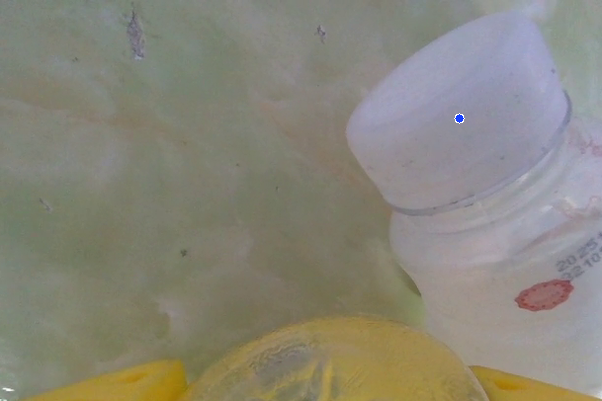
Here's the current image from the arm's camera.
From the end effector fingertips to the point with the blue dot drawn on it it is 2.5 inches.
